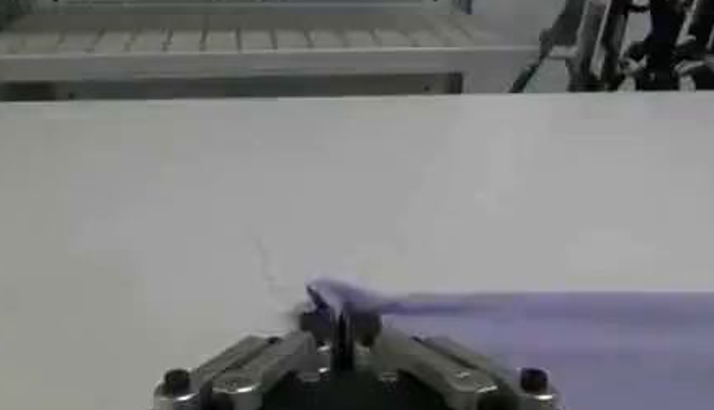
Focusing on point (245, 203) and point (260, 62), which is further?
point (260, 62)

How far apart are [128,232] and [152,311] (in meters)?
0.066

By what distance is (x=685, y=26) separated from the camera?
1.103m

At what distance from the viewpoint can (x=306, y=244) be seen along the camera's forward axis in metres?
0.278

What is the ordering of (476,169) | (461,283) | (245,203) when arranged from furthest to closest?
1. (476,169)
2. (245,203)
3. (461,283)

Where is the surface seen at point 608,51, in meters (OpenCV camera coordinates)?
(0.462, -0.285, 1.033)

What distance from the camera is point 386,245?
0.282 metres

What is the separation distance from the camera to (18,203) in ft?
0.951

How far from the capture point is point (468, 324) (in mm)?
224

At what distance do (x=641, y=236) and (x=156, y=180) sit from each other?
0.280 metres

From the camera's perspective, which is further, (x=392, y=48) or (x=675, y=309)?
(x=392, y=48)

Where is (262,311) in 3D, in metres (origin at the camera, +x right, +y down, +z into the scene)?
(-0.041, 0.046, 0.232)

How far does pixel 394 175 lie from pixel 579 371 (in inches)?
6.84

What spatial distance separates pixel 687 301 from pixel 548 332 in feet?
0.239

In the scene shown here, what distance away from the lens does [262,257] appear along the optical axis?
266 millimetres

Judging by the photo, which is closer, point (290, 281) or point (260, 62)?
point (290, 281)

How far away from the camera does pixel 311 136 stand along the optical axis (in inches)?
15.57

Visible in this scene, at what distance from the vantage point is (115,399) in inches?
7.33

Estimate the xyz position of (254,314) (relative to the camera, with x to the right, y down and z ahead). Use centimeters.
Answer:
(-4.5, 4.7, 23.0)

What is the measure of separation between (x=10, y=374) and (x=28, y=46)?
2.548 ft

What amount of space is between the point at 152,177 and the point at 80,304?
0.389 feet

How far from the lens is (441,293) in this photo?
9.29 inches

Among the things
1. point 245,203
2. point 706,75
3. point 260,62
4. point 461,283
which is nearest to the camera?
point 461,283
